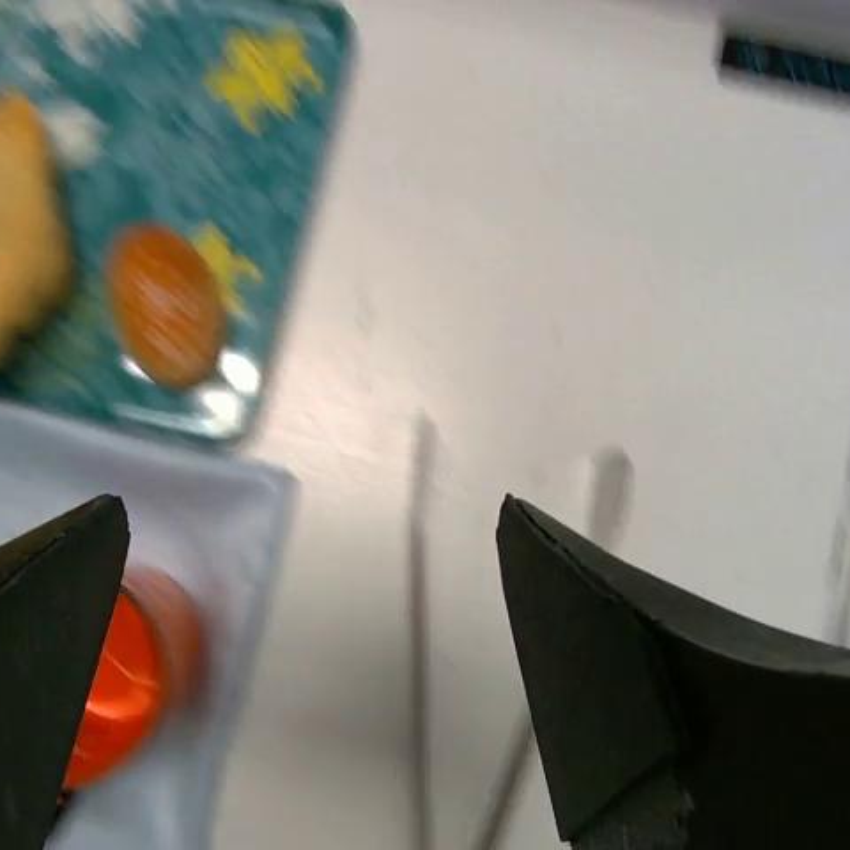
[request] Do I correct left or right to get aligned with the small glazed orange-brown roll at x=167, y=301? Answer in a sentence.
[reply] Pretty sure it's left.
